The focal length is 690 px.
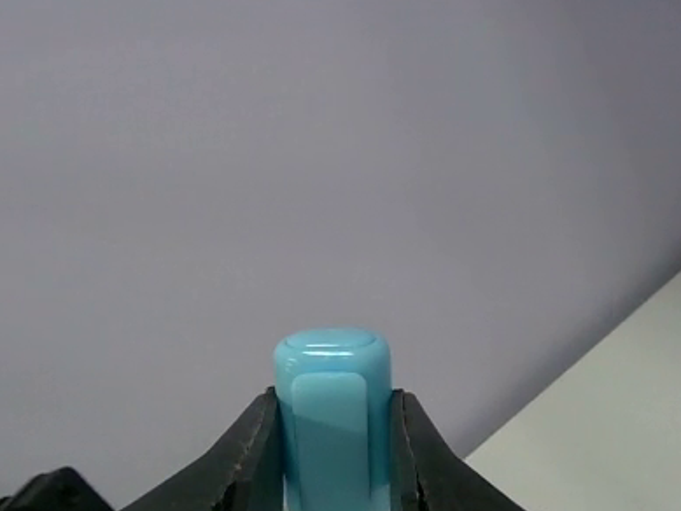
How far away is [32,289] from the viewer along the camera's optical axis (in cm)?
55.7

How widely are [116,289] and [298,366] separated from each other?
484 millimetres

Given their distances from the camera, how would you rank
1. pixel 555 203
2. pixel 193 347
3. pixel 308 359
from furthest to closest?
1. pixel 555 203
2. pixel 193 347
3. pixel 308 359

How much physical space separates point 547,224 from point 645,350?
15.6cm

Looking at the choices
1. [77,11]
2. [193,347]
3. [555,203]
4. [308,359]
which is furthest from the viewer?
[555,203]

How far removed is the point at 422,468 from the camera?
0.318 feet

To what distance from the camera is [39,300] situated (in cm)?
56.1

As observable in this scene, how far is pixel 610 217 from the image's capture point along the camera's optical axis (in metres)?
0.684

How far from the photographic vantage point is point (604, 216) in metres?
0.681

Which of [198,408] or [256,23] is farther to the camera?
[198,408]

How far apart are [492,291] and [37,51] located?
1.430 ft

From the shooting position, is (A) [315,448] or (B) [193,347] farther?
(B) [193,347]

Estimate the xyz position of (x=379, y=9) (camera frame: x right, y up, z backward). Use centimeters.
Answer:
(3.1, 19.7, -57.7)

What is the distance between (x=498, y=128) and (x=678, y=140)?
0.199 m

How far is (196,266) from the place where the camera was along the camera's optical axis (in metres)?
0.589

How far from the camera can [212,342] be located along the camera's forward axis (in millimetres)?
608

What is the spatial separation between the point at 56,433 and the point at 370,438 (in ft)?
1.773

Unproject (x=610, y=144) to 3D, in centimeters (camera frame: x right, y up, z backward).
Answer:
(25.7, 10.6, -66.3)

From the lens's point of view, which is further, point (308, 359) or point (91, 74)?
point (91, 74)

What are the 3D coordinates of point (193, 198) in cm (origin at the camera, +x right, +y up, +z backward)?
(-11.9, 4.5, -57.5)

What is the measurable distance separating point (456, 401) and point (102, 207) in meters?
0.382

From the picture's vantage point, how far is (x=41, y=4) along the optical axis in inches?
20.13

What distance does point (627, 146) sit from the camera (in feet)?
2.194
